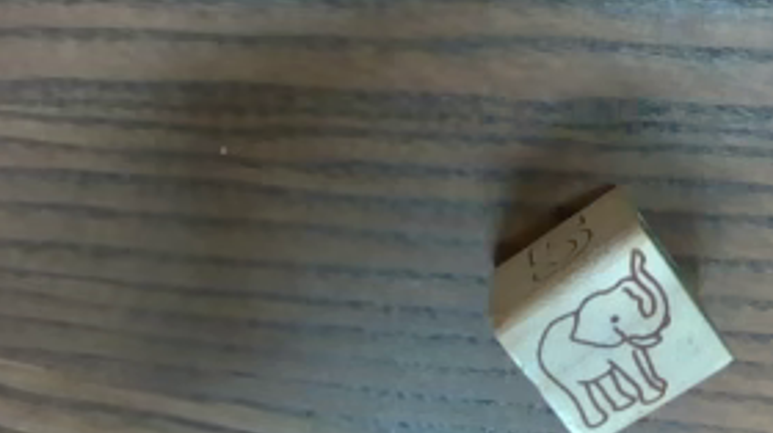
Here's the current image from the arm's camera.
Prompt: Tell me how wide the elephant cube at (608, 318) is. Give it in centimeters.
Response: About 3.0 centimeters across.

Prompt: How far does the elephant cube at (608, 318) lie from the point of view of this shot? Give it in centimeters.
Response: Close to 14.8 centimeters.

